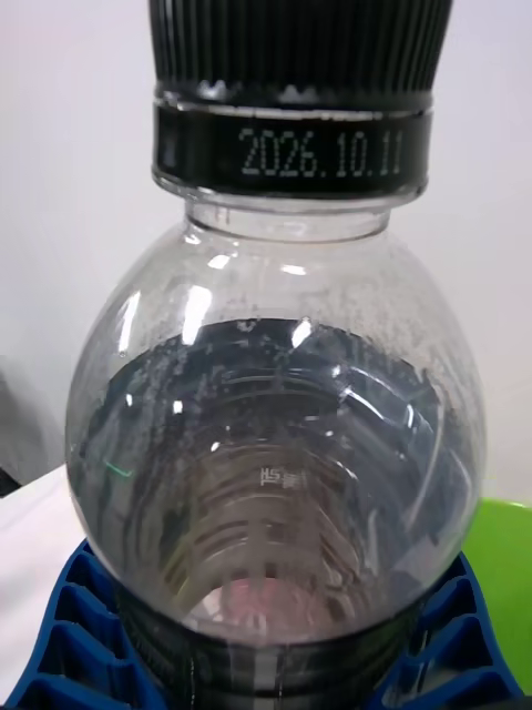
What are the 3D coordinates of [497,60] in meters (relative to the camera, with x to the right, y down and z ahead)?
(0.183, -0.232, 0.335)

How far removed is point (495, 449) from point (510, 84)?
335 mm

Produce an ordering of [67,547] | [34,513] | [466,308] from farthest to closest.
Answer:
[34,513] → [67,547] → [466,308]

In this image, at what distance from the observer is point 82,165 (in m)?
0.778

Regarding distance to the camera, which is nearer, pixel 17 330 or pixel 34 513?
pixel 34 513

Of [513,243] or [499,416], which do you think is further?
[499,416]

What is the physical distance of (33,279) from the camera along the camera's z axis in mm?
1141

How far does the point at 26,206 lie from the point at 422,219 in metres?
0.935

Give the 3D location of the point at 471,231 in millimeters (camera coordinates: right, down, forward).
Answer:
(190, -115, 391)

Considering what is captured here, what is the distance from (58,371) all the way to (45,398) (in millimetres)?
275

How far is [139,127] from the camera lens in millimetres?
640

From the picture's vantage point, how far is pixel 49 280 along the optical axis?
42.27 inches

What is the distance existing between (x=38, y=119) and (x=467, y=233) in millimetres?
817

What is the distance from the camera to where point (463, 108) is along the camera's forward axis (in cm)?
36.0

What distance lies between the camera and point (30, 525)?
2.713 ft

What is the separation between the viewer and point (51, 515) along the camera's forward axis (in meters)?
0.846

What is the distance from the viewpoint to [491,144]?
35.7 centimetres
